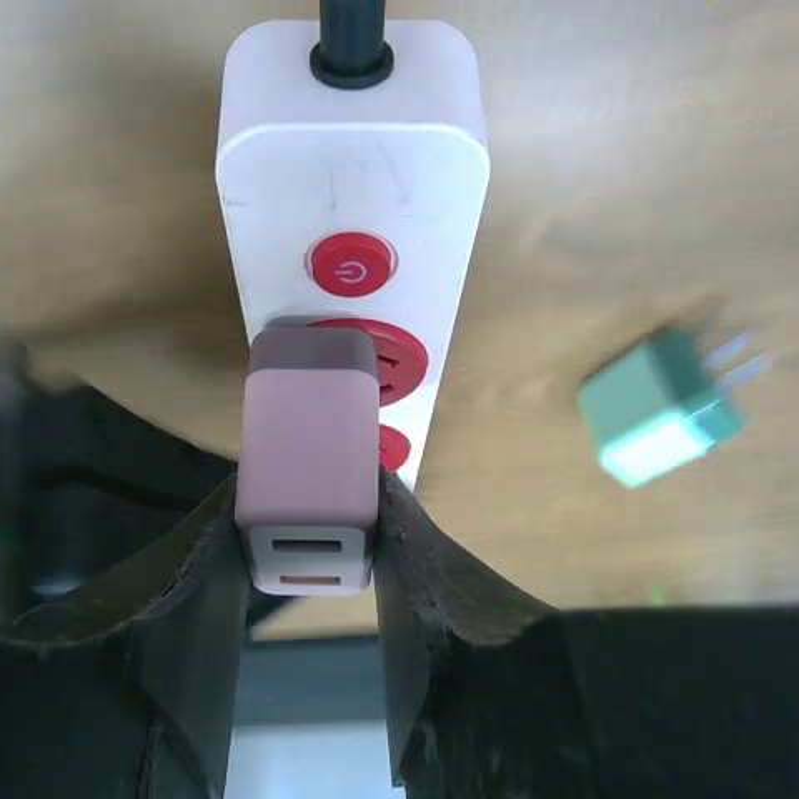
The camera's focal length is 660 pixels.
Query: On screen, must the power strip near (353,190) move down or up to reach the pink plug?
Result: down
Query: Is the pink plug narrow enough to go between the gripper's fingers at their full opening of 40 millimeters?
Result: Yes
